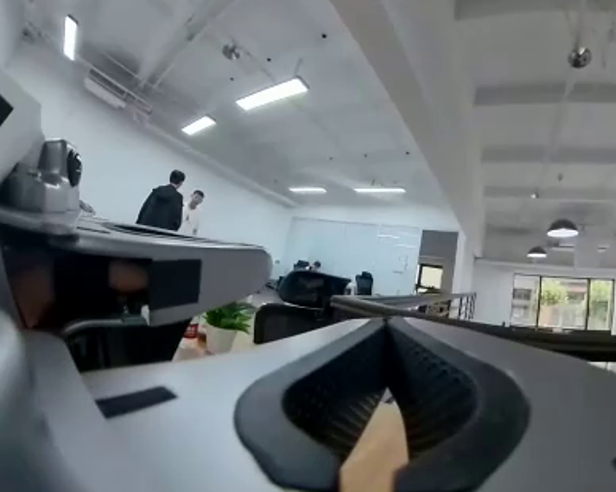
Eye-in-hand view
From the camera, how far is pixel column 392, row 159? -> 5.0 m
From the camera, how far is pixel column 516, row 175? -> 3.6 m
From the camera, how far is pixel column 273, row 56? -> 3.0 m
From the camera, how far is pixel column 226, row 221? -> 7.0 m
From the camera, how far is pixel column 600, row 203? -> 2.9 m
From the camera, how far is pixel column 272, row 207? -> 7.7 m
Pixel column 245, row 340 is how far from the camera? -> 1.1 m
